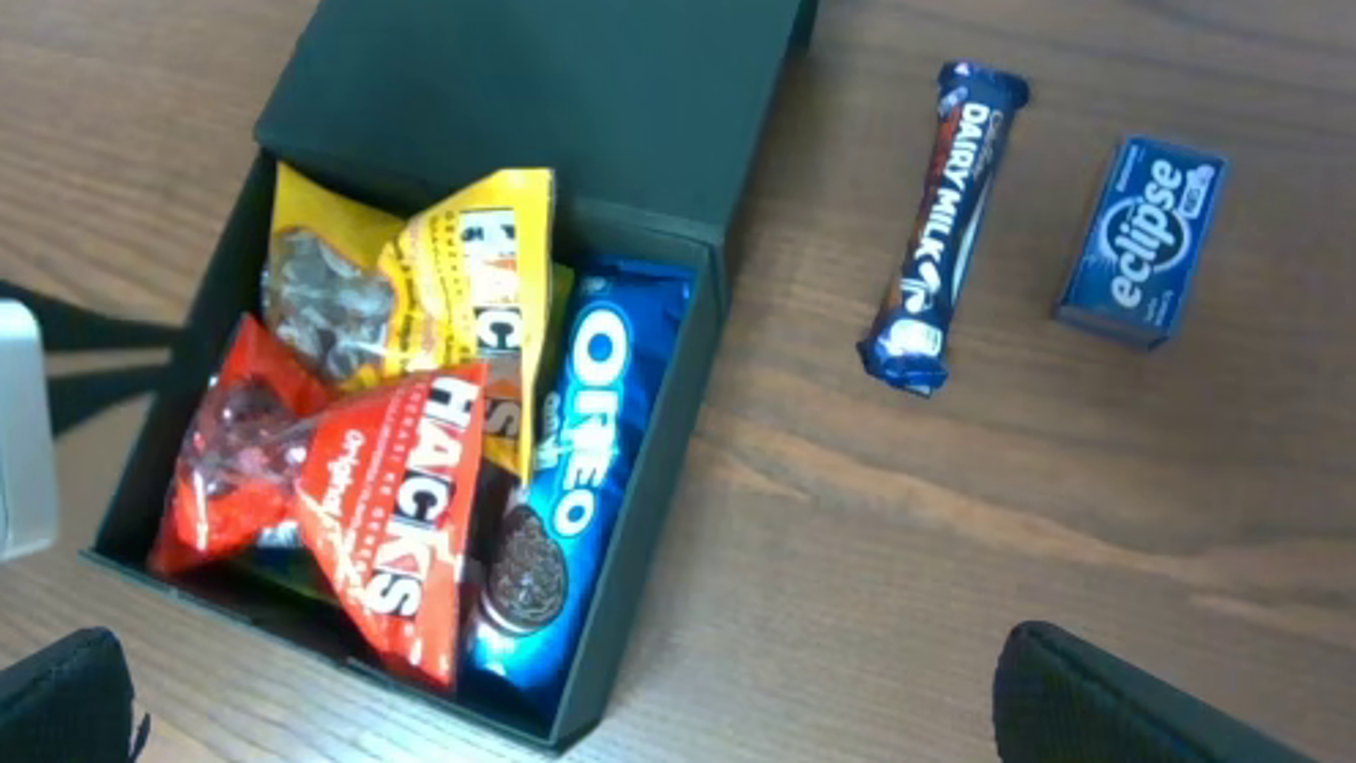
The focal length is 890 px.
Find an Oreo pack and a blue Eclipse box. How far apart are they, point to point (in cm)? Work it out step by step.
Oreo pack: at (627, 302), depth ≈ 33.8 cm
Blue Eclipse box: at (1124, 291), depth ≈ 33.4 cm
Offset across the image ≈ 18.9 cm
Depth offset = 33.8 - 33.4 = 0.4 cm
Straight-line distance = √(offset across the image² + depth offset²) = √(18.9² + 0.4²) = 18.9 cm
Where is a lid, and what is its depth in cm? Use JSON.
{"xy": [553, 20], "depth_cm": 35.4}
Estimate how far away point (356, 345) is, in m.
0.361
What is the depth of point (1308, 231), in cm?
34.7
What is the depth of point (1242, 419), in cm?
33.4
